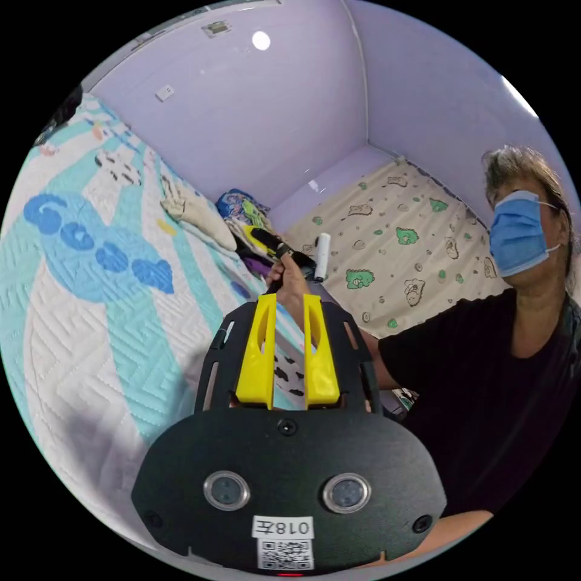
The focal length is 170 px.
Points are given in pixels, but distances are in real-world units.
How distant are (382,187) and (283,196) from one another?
4.563 feet

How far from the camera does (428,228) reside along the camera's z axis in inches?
62.13

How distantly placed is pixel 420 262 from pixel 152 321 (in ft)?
7.099

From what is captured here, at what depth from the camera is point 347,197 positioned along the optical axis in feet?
6.341

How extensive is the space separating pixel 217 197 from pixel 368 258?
5.944 ft

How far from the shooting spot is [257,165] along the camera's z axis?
5.203ft

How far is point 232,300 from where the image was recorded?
17.29 inches

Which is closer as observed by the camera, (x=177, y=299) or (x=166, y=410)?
(x=166, y=410)

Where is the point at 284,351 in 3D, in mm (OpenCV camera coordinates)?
(-24, 156, 467)

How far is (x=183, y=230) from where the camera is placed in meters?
0.479

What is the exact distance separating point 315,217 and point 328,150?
1145 millimetres

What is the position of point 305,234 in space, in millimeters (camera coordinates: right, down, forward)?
(147, -747, 1990)

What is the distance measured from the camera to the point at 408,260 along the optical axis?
5.298 feet

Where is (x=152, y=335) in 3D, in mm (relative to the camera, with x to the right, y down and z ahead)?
(-174, 49, 164)

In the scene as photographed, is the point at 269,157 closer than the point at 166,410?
No

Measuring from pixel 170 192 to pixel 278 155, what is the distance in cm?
169.4

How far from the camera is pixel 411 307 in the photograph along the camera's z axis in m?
1.548

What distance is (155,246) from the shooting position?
28.9cm

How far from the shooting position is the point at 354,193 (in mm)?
1911

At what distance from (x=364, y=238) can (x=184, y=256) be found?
1.854m

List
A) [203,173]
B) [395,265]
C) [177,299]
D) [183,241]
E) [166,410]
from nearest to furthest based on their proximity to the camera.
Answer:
[166,410] < [177,299] < [183,241] < [203,173] < [395,265]

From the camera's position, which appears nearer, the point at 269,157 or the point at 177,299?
the point at 177,299

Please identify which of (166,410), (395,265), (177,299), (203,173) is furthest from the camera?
(395,265)
